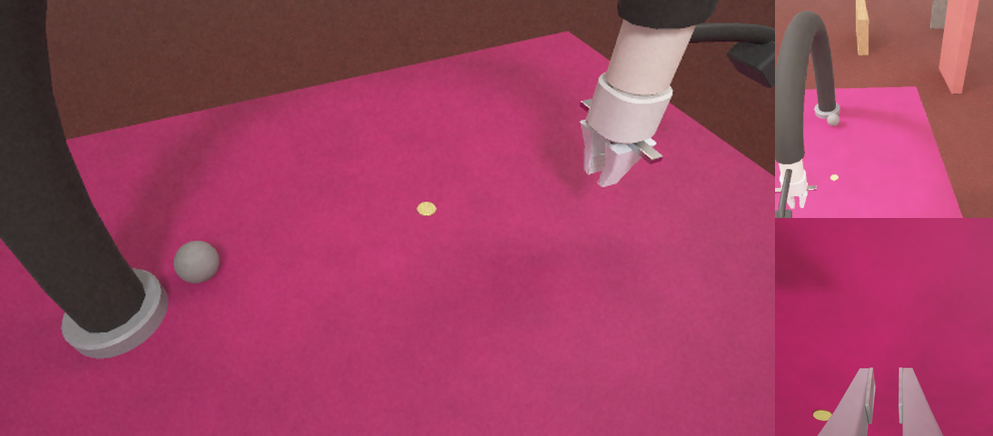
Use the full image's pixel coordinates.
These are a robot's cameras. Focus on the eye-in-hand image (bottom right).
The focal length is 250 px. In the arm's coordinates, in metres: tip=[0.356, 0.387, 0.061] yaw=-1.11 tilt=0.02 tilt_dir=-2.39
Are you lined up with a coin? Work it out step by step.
Coin: at (822, 414)
Where the gripper would land: (890, 306)
Gap right in the picture ≈ -0.083 m
Gap up in the picture ≈ -0.145 m
Picture right, in the arm's axes = (cos(yaw), sin(yaw)) = (cos(-1.11), sin(-1.11)) = (0.445, -0.896)
Picture up, in the arm's axes = (-sin(yaw), cos(yaw)) = (0.896, 0.445)
Move = gap right · picture right + gap up · picture up = -0.083 · (0.445, -0.896) + (-0.145) · (0.896, 0.445) = (-0.167, 0.010) m
New position = tip + move = (0.356, 0.387) + (-0.167, 0.010) = (0.189, 0.397) m
Distance to move = √((-0.167)² + 0.010²) = 0.167 m
Lined up (within 0.02 m)? 0.167 ≥ 0.02, so no
